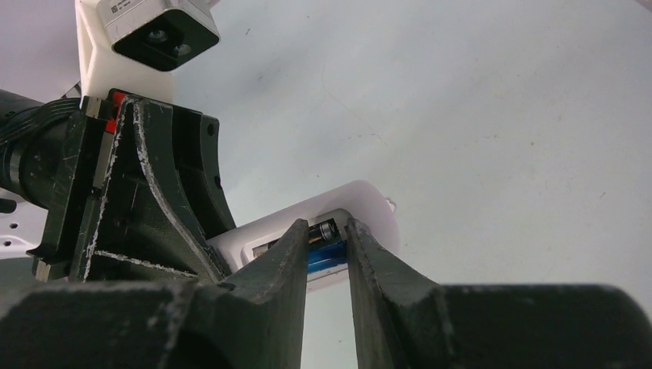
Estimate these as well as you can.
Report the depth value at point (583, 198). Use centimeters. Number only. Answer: 41.9
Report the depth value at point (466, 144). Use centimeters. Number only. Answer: 45.7
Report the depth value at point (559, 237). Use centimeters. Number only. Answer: 41.6
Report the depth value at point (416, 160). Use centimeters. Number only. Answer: 46.4
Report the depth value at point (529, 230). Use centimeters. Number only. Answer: 42.3
